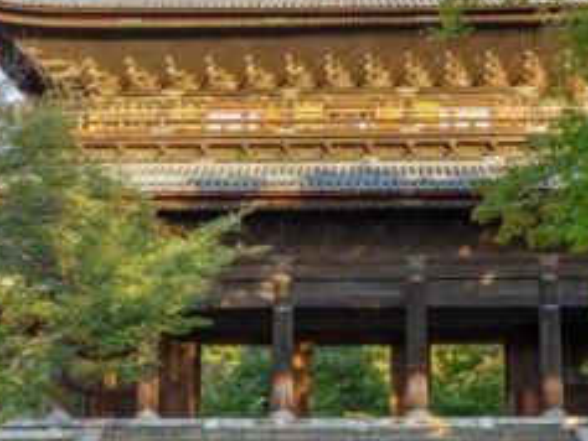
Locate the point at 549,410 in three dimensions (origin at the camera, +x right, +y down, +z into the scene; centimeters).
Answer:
(429, 319, 1417)

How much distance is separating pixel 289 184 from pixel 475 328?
19.6 ft

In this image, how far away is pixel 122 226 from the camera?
11.6 meters

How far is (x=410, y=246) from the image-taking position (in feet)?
50.1

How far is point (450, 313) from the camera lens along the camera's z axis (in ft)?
52.9

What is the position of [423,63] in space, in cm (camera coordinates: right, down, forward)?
(247, -297, 1648)

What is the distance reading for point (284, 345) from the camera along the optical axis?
15042 millimetres

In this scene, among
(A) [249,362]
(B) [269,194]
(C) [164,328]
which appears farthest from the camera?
(A) [249,362]

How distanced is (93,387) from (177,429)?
2.84m

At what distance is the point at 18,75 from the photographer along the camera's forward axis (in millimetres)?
17601

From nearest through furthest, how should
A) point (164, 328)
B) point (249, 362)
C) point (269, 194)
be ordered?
1. point (164, 328)
2. point (269, 194)
3. point (249, 362)

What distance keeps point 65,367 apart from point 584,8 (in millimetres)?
10475

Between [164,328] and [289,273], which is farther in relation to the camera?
[289,273]

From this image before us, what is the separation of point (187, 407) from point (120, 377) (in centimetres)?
406

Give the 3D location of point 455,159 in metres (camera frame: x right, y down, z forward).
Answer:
(3.02, -1.12, 16.02)

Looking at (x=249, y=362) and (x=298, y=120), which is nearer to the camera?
(x=298, y=120)

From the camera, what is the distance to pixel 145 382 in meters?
14.6

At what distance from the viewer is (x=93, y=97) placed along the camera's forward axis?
56.2 feet

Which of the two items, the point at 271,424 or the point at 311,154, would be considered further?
the point at 311,154

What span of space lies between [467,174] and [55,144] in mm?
7405

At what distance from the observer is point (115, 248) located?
446 inches

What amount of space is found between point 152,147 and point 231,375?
1225 cm

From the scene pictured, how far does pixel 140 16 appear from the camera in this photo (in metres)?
16.2
